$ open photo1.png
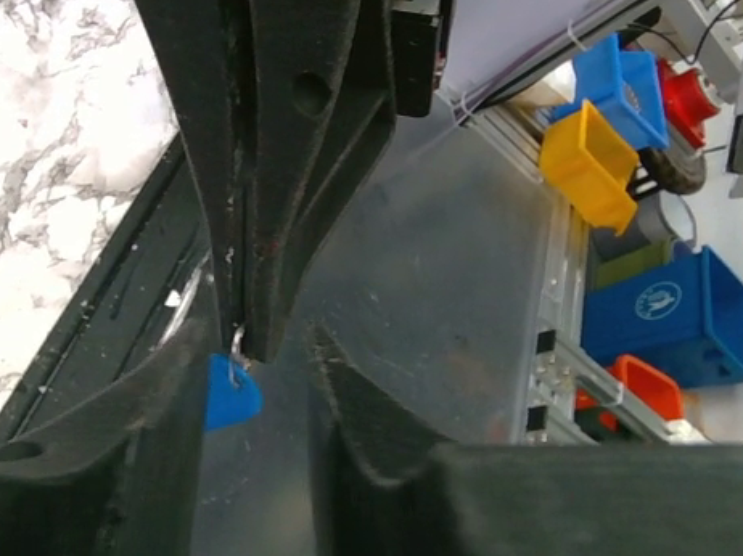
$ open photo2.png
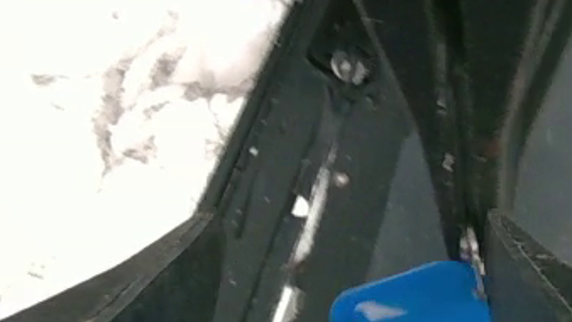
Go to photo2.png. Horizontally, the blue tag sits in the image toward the right.
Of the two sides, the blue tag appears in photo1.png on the left.
